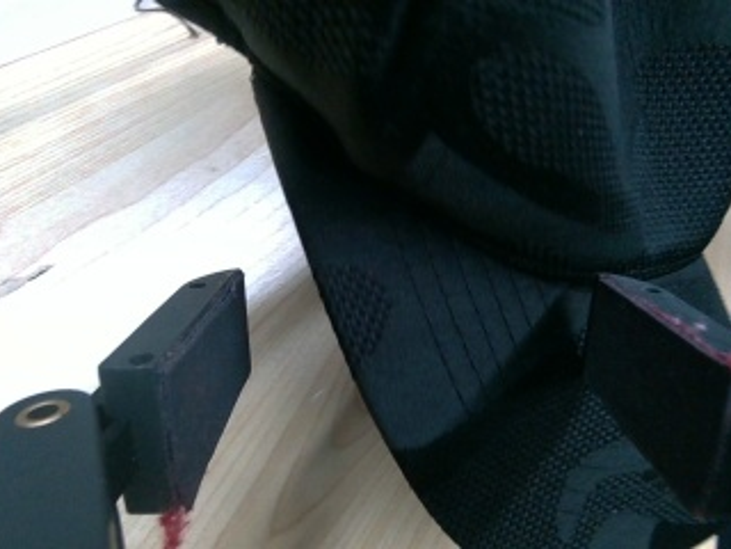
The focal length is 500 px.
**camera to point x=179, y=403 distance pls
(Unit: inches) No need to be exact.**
3

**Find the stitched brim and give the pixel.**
x=432, y=332

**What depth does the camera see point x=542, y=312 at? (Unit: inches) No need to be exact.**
5

